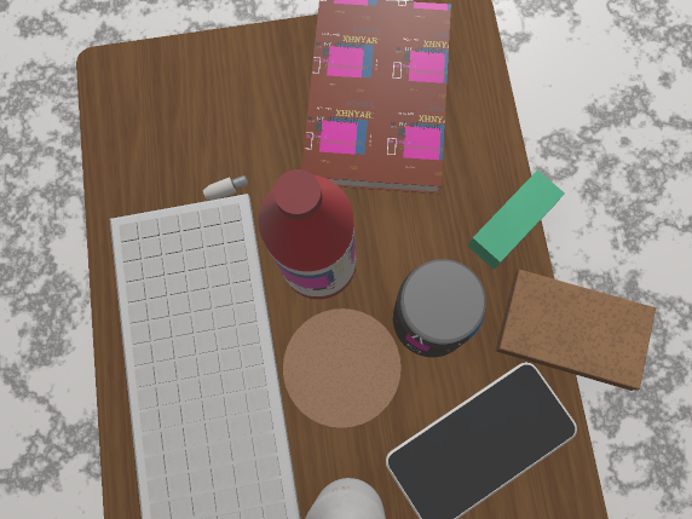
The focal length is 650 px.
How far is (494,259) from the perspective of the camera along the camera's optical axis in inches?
22.64

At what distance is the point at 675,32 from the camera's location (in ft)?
2.139

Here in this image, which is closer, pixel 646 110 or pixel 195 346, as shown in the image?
pixel 195 346

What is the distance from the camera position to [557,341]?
0.559 m

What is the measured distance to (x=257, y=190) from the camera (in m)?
0.623

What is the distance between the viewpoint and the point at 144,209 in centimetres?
62.2

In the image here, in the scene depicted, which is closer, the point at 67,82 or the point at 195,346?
the point at 195,346

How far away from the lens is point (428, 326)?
0.486 metres

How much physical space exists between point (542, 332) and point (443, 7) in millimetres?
327

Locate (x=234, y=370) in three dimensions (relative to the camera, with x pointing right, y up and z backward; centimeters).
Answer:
(-9.8, -9.7, -56.9)

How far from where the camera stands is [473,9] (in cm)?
66.2

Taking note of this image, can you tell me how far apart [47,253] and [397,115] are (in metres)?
0.353

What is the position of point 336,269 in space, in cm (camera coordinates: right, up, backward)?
(-0.7, -0.8, -50.5)

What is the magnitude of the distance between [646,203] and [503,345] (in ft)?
0.656

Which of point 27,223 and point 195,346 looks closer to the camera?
point 195,346

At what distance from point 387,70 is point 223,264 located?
241 millimetres

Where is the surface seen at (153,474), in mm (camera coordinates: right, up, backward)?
(-162, -181, -548)

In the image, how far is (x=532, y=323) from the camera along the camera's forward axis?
1.850 feet

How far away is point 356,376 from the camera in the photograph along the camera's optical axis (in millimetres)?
575

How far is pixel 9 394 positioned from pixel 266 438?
0.785 feet

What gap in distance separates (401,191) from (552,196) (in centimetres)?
13.7
